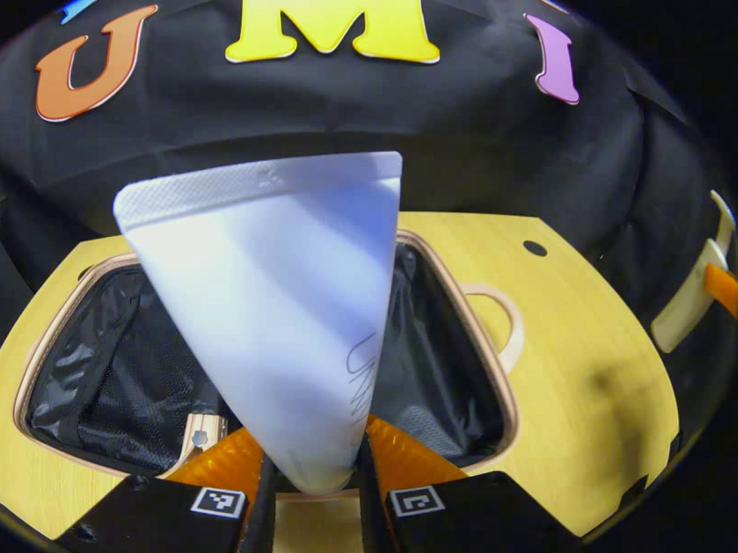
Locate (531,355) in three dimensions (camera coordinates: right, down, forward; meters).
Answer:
(0.194, 0.099, 0.288)

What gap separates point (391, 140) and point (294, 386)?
0.460 metres

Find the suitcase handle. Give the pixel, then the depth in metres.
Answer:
(517,343), 0.302 metres

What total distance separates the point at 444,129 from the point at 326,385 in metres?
0.497

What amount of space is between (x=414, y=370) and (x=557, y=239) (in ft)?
1.667

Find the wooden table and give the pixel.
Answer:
(588, 372)

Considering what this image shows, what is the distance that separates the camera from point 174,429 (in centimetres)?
15.4

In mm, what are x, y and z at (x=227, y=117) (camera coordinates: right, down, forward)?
(-198, -280, 334)

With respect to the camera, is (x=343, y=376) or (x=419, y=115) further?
(x=419, y=115)

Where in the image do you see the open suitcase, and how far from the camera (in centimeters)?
(106, 381), 16.5 centimeters

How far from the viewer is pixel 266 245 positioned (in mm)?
45

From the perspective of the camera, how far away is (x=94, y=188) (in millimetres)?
319

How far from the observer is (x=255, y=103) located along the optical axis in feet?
1.082

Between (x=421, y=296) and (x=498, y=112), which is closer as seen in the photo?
(x=421, y=296)

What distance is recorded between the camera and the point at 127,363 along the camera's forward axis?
7.38 inches

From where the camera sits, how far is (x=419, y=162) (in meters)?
0.458

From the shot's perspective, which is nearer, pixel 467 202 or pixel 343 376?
pixel 343 376

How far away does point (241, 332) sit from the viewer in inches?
1.94

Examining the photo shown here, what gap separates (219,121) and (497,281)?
1.616 ft

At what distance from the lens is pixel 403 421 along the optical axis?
0.212 metres

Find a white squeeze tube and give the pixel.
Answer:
(279, 309)
